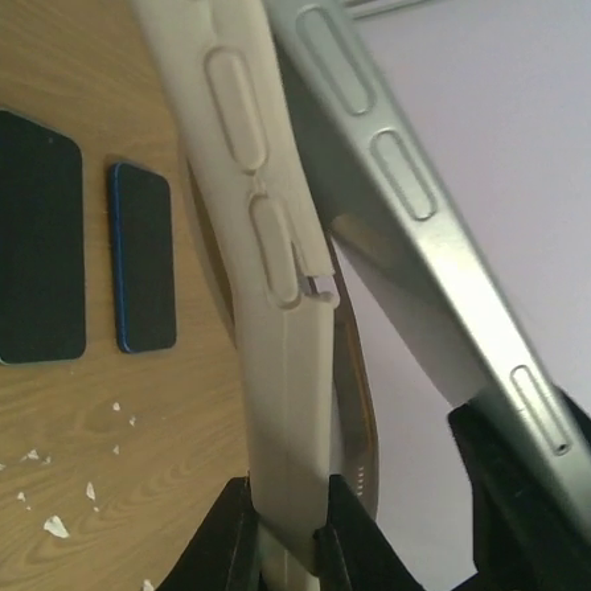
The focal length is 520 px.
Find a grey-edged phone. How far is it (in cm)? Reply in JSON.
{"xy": [33, 274], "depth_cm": 30.9}
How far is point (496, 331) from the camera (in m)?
0.074
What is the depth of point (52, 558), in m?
0.318
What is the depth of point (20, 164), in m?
0.302
